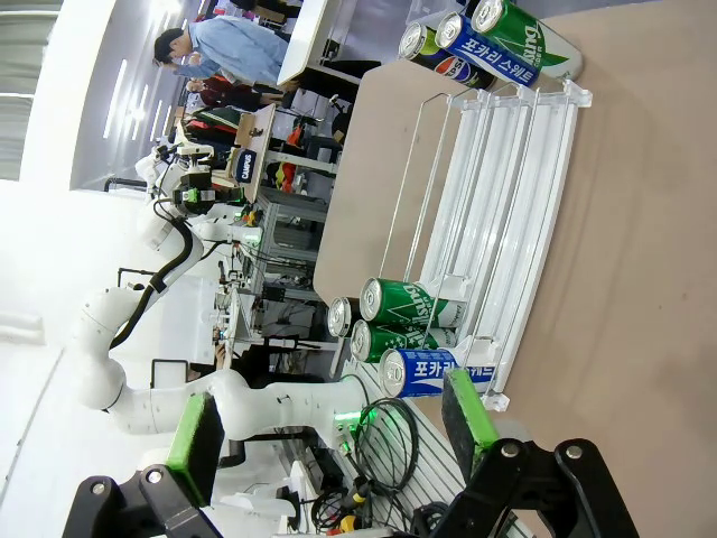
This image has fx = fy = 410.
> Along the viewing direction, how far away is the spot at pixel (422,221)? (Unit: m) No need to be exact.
0.65 m
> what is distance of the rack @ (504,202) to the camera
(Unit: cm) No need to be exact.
48 cm
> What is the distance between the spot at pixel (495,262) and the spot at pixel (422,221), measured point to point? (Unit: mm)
196 mm
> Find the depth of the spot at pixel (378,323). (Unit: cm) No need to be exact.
48 cm
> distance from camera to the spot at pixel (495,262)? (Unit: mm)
485 mm
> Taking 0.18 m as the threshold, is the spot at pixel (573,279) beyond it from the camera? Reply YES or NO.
YES
